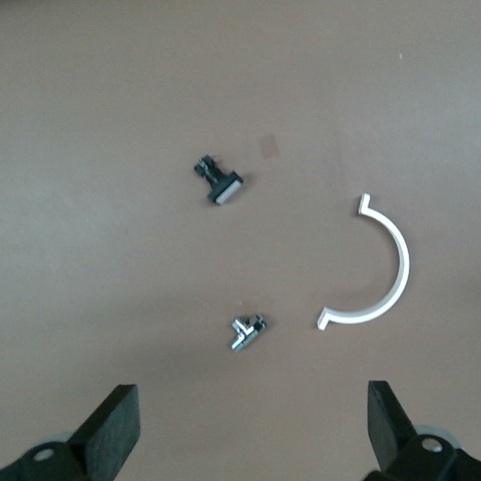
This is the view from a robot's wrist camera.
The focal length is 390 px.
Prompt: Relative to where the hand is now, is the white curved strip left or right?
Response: Right

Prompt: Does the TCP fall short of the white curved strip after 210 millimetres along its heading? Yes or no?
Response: Yes

